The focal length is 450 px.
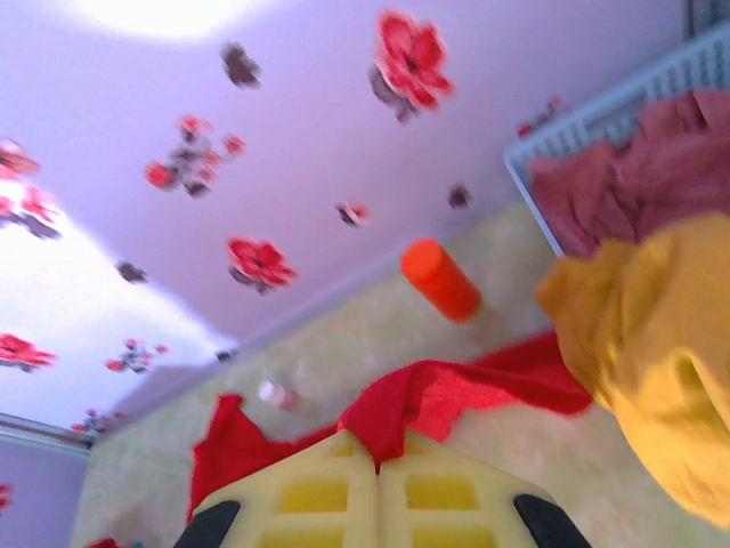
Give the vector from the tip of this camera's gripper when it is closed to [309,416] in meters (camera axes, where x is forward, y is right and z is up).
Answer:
(0.503, -0.080, -0.153)

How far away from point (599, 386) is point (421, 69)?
13.97 inches

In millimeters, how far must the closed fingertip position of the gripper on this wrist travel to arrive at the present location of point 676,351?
226

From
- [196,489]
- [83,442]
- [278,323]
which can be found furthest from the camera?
[83,442]

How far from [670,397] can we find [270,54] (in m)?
0.439

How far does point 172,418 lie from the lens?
2.499 ft

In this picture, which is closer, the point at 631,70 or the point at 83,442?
the point at 631,70

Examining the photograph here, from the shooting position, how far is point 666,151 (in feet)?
1.451

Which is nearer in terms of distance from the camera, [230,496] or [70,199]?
[230,496]

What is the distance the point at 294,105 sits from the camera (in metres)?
0.480

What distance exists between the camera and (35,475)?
32.30 inches

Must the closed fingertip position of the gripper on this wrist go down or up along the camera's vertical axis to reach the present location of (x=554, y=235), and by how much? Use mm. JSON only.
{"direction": "up", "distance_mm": 76}

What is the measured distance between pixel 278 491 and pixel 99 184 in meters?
0.548

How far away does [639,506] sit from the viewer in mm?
358

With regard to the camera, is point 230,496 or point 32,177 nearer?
point 230,496

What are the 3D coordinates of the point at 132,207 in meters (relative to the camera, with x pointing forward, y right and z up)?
(0.536, -0.286, 0.082)

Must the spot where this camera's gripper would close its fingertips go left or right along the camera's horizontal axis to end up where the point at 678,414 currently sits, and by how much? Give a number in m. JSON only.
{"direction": "right", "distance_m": 0.184}

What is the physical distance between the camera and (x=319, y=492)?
0.236ft

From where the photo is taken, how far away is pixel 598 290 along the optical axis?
36.0cm

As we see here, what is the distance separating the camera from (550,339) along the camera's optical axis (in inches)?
16.47

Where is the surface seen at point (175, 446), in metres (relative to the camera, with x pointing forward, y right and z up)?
(0.719, -0.315, -0.281)

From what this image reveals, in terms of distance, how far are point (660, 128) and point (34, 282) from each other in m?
0.784

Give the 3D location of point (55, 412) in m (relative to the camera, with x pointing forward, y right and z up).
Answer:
(0.820, -0.584, -0.258)

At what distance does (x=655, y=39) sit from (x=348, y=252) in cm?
44.8

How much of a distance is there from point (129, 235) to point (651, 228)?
0.606 meters

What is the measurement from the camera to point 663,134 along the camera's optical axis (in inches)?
17.84

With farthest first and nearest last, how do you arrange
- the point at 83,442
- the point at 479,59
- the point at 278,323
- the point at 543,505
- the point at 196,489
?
1. the point at 83,442
2. the point at 278,323
3. the point at 196,489
4. the point at 479,59
5. the point at 543,505
